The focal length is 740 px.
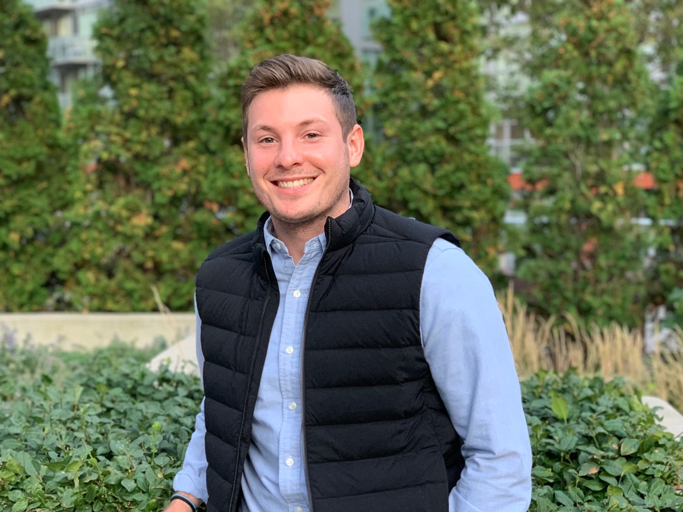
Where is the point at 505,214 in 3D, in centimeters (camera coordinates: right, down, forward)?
(160, -41, 730)

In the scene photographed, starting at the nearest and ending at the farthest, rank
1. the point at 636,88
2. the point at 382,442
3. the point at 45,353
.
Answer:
the point at 382,442
the point at 45,353
the point at 636,88

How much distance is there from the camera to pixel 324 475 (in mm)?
1661

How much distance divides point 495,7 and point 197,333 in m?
12.3

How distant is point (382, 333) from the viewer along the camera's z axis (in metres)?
1.68

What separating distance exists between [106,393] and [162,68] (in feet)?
16.3

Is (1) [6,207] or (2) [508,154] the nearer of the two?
(1) [6,207]

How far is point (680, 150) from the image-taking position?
6734mm

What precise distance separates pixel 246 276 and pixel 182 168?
5.75 m

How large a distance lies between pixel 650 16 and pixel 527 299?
8848mm

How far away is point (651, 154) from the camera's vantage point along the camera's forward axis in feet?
22.5

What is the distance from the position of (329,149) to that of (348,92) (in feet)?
0.65

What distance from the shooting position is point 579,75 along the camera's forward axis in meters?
6.74

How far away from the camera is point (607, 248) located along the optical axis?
6875mm

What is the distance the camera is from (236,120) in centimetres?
715

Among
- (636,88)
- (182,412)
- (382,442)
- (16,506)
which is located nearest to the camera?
(382,442)

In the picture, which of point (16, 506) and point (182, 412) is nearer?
point (16, 506)

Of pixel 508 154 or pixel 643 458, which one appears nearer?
pixel 643 458

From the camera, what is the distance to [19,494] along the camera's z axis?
7.25 feet

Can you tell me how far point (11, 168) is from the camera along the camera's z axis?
25.3 feet

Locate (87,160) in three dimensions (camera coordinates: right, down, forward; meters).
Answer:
(-2.55, -0.96, 7.41)

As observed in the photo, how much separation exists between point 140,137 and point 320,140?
5990 mm

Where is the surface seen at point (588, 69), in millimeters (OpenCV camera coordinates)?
(2223, -1677, 6734)
